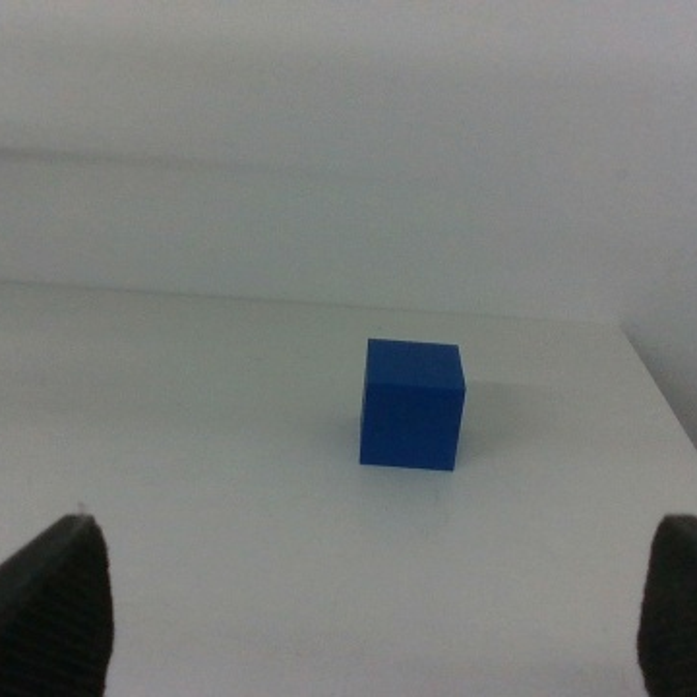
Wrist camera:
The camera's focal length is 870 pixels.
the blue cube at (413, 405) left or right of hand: Right.
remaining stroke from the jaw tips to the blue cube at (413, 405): 304 millimetres.
